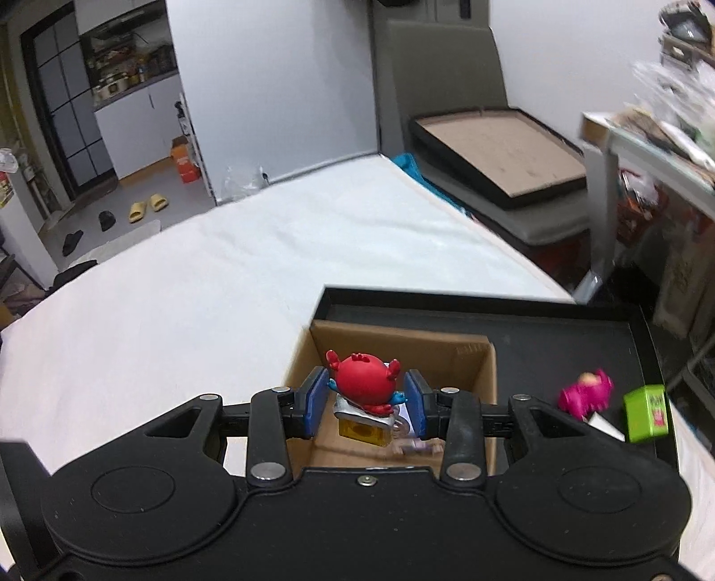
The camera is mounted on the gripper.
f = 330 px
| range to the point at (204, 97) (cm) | 111 |
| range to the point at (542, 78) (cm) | 67 |
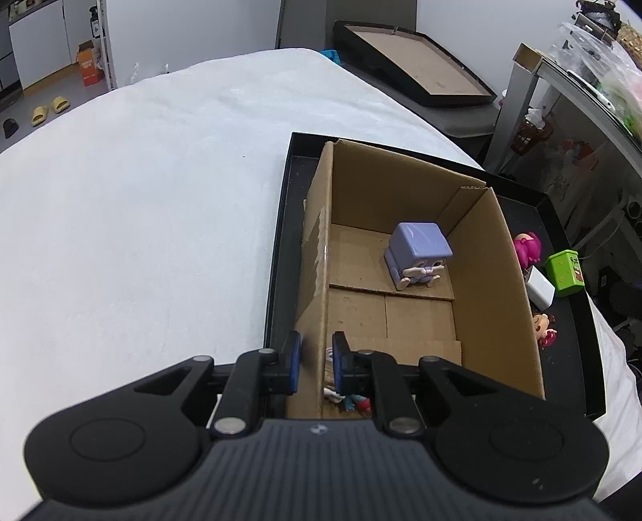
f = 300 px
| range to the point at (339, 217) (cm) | 27 |
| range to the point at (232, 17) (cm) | 103 |
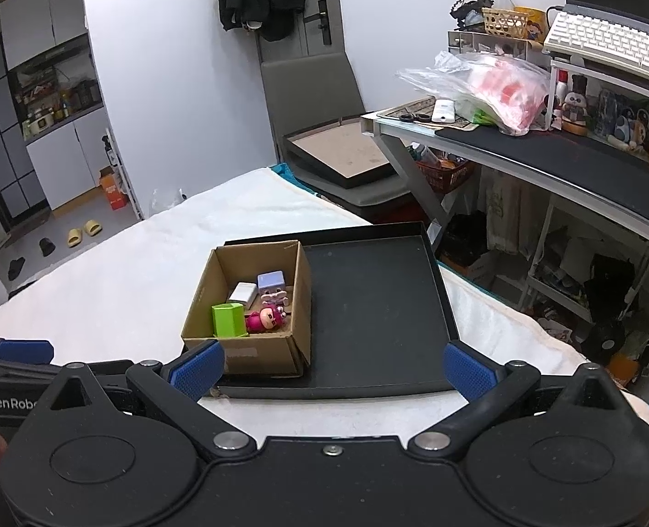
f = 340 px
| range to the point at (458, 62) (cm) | 50 |
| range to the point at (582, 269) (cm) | 71 |
